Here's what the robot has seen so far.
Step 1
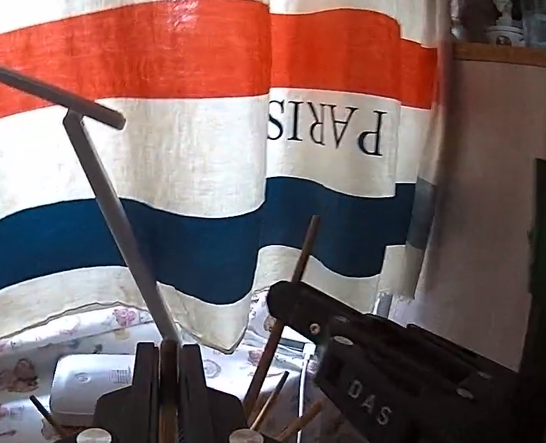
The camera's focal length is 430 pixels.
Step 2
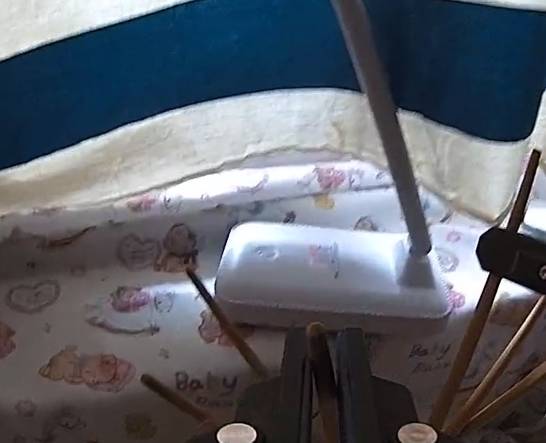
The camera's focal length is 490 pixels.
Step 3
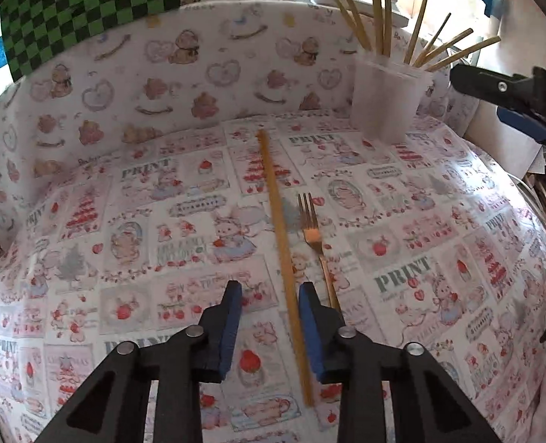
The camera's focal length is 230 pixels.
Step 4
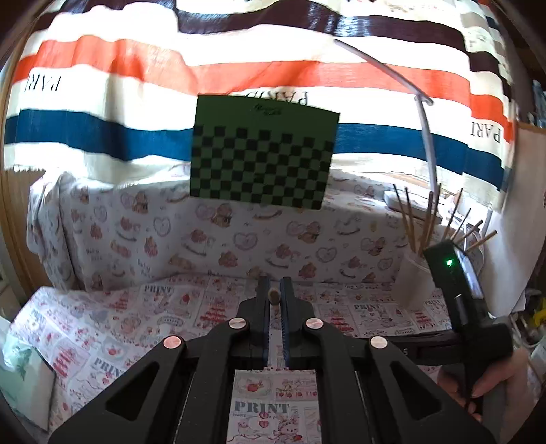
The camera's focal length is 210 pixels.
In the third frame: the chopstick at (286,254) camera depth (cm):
14.6
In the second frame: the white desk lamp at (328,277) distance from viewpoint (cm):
26.4
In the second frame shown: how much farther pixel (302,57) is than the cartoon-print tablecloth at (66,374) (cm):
5.0
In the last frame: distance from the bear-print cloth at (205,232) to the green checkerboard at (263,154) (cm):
14.2
